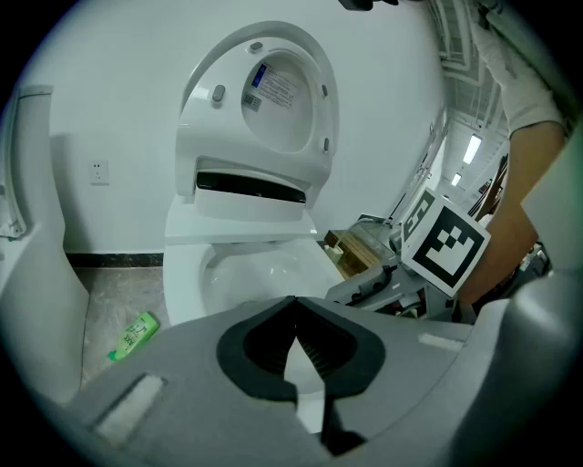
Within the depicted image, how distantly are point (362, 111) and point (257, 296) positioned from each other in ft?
3.268

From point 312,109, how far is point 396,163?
1.207 m

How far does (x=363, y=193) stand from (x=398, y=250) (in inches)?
41.47

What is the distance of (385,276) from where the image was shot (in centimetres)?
14.6

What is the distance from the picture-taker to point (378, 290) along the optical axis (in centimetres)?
14.0

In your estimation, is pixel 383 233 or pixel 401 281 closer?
pixel 401 281

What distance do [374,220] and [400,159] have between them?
0.749 metres

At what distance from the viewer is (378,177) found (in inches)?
39.84

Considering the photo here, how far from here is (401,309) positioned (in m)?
0.115

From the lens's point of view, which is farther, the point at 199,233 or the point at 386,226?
the point at 386,226

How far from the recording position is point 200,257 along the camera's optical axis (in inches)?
9.06

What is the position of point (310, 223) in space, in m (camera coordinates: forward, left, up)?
(0.456, -0.059, 0.025)

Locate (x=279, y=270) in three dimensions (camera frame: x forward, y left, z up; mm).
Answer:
(439, 43, -131)

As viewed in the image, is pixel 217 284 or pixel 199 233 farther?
pixel 217 284

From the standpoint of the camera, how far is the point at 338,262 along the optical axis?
3.083 ft

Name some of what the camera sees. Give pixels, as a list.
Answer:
- green bottle (135, 335)
- lid (282, 91)

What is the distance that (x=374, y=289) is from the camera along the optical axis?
146mm

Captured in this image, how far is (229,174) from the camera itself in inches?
10.96
